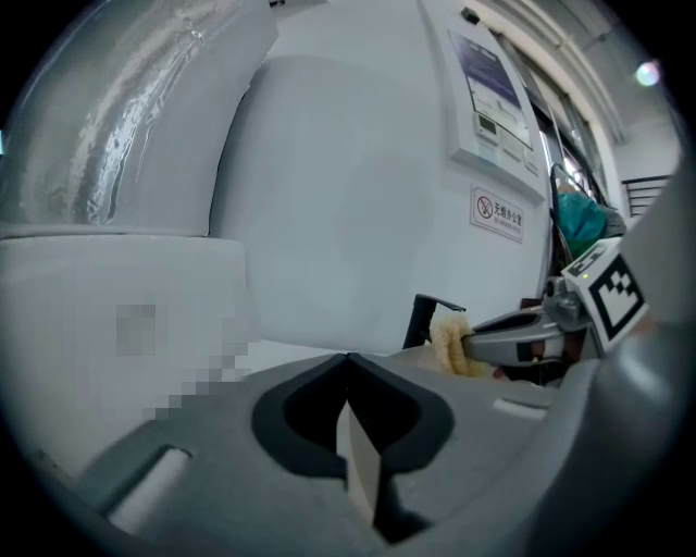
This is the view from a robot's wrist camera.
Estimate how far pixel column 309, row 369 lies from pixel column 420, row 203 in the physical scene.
41.3 centimetres

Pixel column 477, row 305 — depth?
40.6 centimetres

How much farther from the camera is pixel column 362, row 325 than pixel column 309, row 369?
31.1 centimetres

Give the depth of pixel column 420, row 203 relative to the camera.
36.3 centimetres

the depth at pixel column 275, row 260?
35.5 centimetres

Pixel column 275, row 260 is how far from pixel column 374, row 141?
37.4 centimetres

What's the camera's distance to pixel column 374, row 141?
33.5 centimetres

